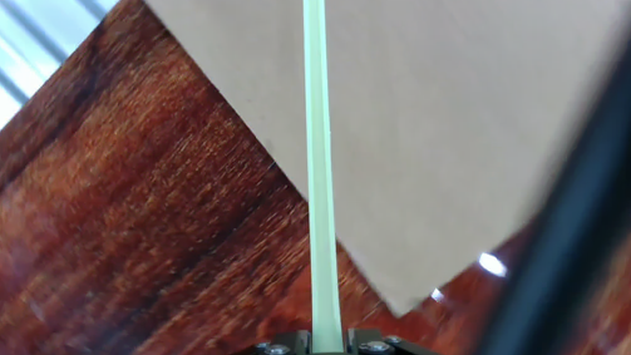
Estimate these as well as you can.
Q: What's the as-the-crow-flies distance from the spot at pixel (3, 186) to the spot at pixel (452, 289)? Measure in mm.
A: 315 millimeters
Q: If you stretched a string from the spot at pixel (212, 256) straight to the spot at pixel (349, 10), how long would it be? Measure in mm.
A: 187 millimeters
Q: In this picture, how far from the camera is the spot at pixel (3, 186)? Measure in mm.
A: 398 millimeters
